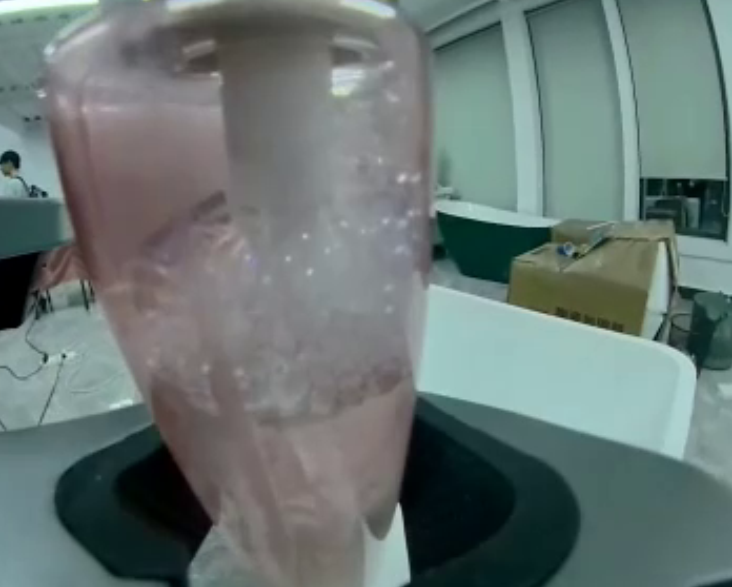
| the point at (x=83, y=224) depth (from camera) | 5 centimeters. |
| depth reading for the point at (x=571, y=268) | 154 centimeters. |
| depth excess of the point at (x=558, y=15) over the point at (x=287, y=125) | 215 centimeters. |
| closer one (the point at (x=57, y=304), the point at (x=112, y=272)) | The point at (x=112, y=272). |
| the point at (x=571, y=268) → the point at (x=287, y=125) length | 183 centimeters. |
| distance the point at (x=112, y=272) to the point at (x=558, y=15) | 392 centimeters. |
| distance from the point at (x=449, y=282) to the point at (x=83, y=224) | 316 centimeters. |
